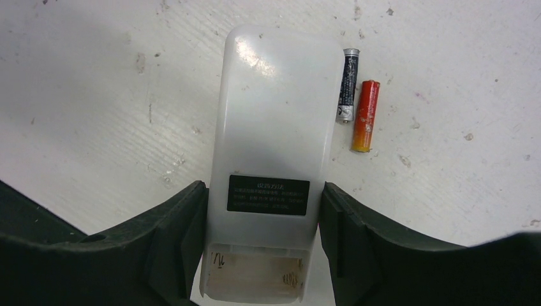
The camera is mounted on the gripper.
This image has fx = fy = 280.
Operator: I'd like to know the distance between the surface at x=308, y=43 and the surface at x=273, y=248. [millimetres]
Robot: approx 95 millimetres
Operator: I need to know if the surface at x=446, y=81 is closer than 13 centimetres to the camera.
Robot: No
